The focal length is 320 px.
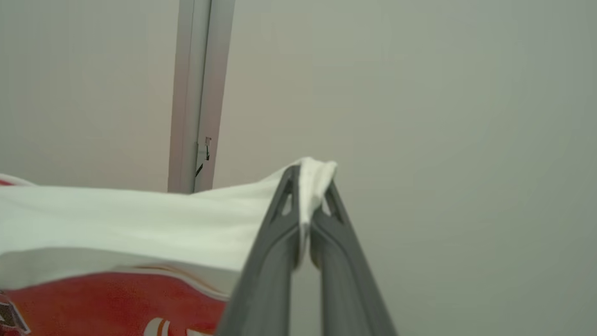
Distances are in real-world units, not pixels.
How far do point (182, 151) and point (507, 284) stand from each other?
0.55m

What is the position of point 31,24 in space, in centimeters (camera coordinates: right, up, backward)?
(-36.4, 19.5, -42.1)

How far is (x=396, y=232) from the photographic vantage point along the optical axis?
18.78 inches

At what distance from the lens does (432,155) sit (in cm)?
43.9

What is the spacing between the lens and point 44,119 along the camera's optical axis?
45.8cm

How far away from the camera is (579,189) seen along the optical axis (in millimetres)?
438

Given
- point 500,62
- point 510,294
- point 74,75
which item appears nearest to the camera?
point 500,62

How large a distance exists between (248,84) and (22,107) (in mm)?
334

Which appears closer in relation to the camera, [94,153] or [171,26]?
[171,26]

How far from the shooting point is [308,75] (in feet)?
1.38

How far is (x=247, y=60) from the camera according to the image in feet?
1.38

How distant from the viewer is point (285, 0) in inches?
15.60

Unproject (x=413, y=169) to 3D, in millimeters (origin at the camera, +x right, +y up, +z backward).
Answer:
(166, -2, -447)

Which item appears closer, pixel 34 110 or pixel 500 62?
pixel 500 62

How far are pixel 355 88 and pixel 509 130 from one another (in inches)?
8.84

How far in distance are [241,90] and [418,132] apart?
0.828 ft

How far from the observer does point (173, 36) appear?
418 mm
